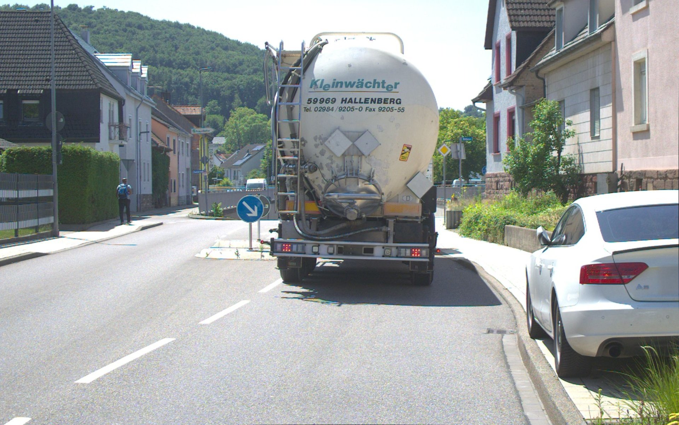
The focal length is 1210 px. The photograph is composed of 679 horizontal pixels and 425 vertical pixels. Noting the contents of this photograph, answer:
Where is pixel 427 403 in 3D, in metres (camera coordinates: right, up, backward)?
(0.65, -1.41, -8.81)

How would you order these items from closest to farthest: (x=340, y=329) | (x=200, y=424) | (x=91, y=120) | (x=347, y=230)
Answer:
(x=200, y=424), (x=340, y=329), (x=347, y=230), (x=91, y=120)

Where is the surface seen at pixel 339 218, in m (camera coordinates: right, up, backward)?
(0.04, -0.15, -17.81)

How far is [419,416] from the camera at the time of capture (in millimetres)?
8203

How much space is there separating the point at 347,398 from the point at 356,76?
8943mm

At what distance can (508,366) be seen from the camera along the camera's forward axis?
11.1m

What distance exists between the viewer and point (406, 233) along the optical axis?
1740 centimetres

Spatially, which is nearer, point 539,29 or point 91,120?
point 539,29

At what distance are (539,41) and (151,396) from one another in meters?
38.2

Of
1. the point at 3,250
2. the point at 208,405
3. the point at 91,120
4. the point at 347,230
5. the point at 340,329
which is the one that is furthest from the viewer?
the point at 91,120

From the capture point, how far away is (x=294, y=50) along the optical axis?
17498 millimetres

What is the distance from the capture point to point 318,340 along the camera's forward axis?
12.4 m

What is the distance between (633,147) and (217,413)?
23886 mm

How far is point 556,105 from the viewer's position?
3578 cm

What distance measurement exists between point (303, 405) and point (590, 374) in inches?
83.5

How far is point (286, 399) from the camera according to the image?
29.1ft

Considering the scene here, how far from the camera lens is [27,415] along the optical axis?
8007 mm

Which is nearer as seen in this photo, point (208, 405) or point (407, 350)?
point (208, 405)

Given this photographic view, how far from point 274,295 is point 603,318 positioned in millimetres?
9887

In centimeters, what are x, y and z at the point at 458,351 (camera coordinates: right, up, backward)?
(118, -138, -1181)

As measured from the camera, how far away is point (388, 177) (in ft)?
56.5

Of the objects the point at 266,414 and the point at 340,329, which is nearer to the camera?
the point at 266,414

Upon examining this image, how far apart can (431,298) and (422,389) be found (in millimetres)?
8345
